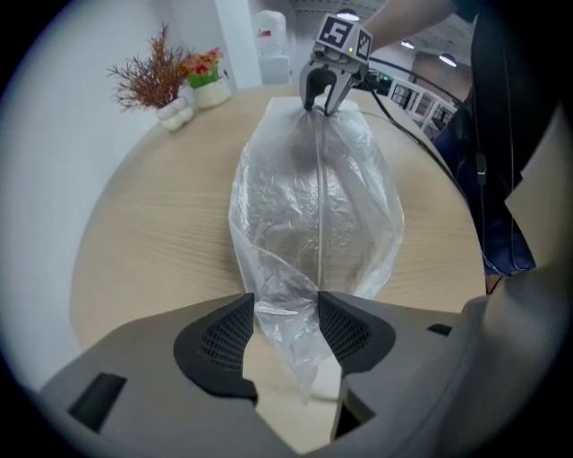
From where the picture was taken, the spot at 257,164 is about 0.178 metres away.
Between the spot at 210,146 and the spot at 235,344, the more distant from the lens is the spot at 210,146.
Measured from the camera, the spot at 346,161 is 0.170 metres away.
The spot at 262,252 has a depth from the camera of 0.115 metres.
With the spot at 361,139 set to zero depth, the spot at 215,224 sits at -0.050 metres.
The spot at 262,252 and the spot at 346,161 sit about 0.166 metres from each other.
